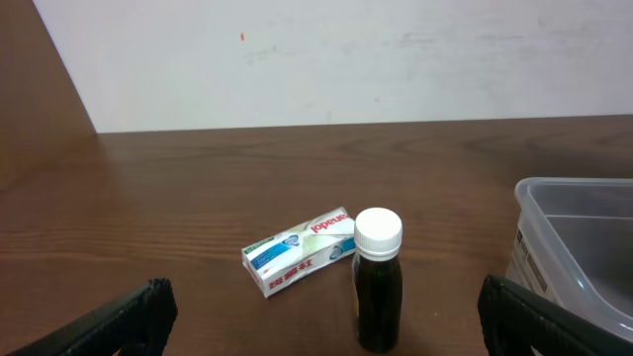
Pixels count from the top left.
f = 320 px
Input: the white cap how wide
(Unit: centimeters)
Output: 2.8 cm.
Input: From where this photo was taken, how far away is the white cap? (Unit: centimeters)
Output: 19.7 cm.
